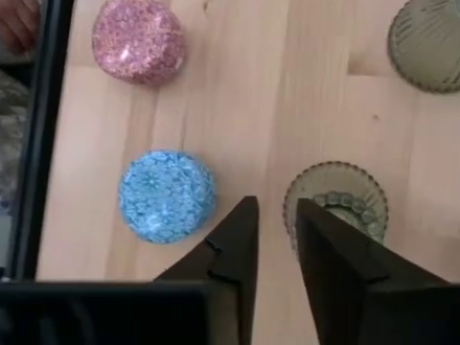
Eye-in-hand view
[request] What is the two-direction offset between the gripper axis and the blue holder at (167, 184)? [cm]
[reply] In the end effector's frame, pointing the fingers straight at the blue holder at (167, 184) calls for a shift of 6.3 centimeters to the left and 3.8 centimeters down.
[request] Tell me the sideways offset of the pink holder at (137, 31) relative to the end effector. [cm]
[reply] Roughly 8.7 centimeters to the left for the pink holder at (137, 31).
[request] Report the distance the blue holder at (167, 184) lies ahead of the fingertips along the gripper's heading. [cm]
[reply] I'd say 10.4 centimeters.
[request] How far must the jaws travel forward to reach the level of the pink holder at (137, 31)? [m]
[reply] 0.150 meters ahead.
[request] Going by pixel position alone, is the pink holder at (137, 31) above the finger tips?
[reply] Yes.
